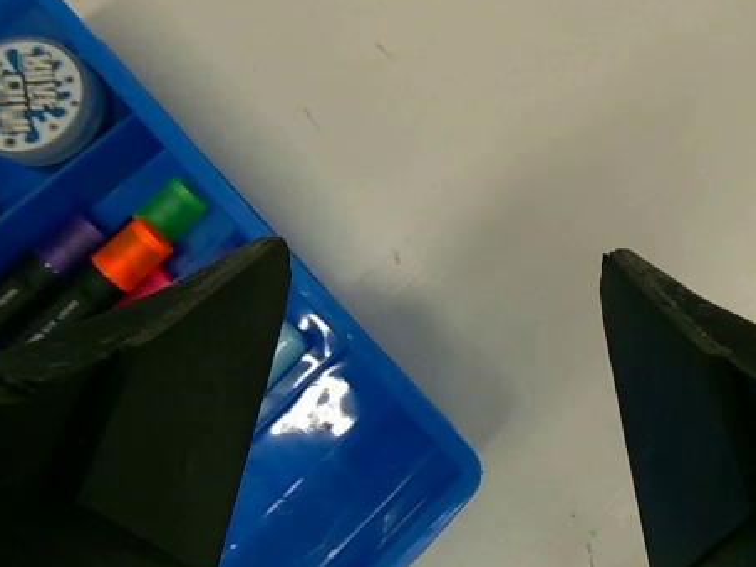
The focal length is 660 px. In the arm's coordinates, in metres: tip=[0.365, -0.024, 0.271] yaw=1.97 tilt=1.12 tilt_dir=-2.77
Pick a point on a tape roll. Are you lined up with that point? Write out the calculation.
Tape roll: pixel (25, 101)
Where the gripper would land, going straight down: (428, 312)
Error right in the image ≈ -0.205 m
Error up in the image ≈ 0.096 m
Image right, in the arm's axes = (cos(yaw), sin(yaw)) = (cos(1.97), sin(1.97)) = (-0.389, 0.921)
Image up, in the arm's axes = (-sin(yaw), cos(yaw)) = (-0.921, -0.389)
Move = error right * image right + error up * image up = -0.205 * (-0.389, 0.921) + 0.096 * (-0.921, -0.389) = (-0.009, -0.226) m
New position = tip + move = (0.365, -0.024) + (-0.009, -0.226) = (0.356, -0.250) m
Distance to move = sqrt((-0.009)^2 + (-0.226)^2) = 0.226 m
Lined up (within 0.02 m)? 0.226 >= 0.02, so no
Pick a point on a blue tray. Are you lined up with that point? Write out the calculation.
Blue tray: pixel (419, 450)
Where the gripper would land, going straight down: (428, 312)
Error right in the image ≈ -0.003 m
Error up in the image ≈ -0.079 m
Image right, in the arm's axes = (cos(yaw), sin(yaw)) = (cos(1.97), sin(1.97)) = (-0.389, 0.921)
Image up, in the arm's axes = (-sin(yaw), cos(yaw)) = (-0.921, -0.389)
Move = error right * image right + error up * image up = -0.003 * (-0.389, 0.921) + (-0.079) * (-0.921, -0.389) = (0.074, 0.028) m
New position = tip + move = (0.365, -0.024) + (0.074, 0.028) = (0.439, 0.004) m
Distance to move = sqrt(0.074^2 + 0.028^2) = 0.079 m
Lined up (within 0.02 m)? 0.079 >= 0.02, so no
